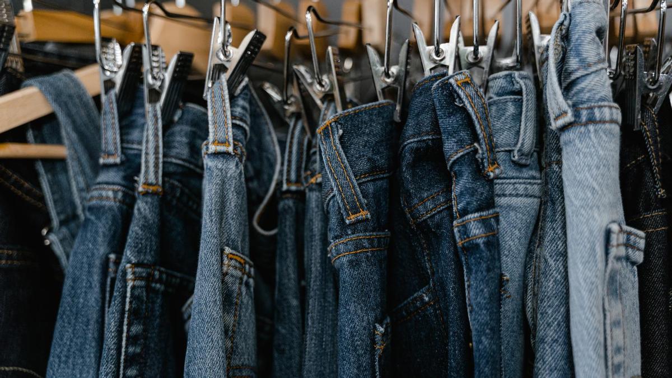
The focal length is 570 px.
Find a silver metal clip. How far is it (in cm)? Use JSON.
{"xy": [390, 77], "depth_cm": 33.8}
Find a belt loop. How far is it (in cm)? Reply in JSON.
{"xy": [477, 119], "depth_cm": 28.1}
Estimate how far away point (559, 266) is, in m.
0.275
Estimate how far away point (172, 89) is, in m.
0.345
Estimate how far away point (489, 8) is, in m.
0.386
